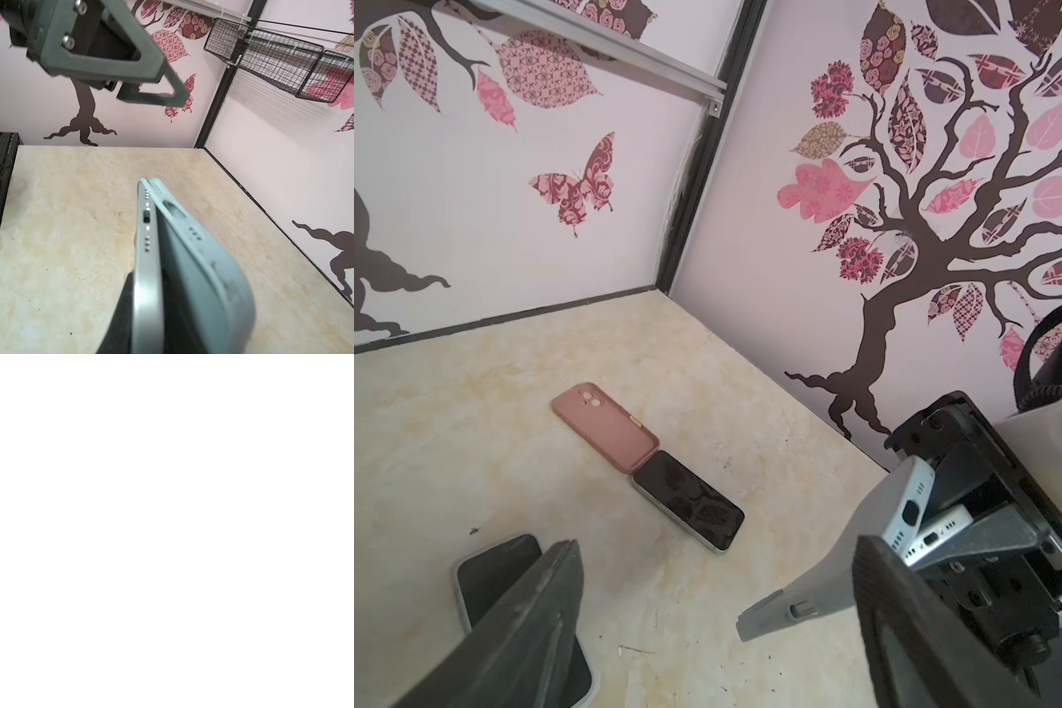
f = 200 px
Between the phone @ column 148, row 245 and the point at column 37, row 107, the distance is 68.3cm.
distance from the point at column 143, row 193 to the point at column 116, row 197 is roughly 42.9cm
From the viewpoint of this photo, the phone @ column 148, row 245 is 7.7cm away.
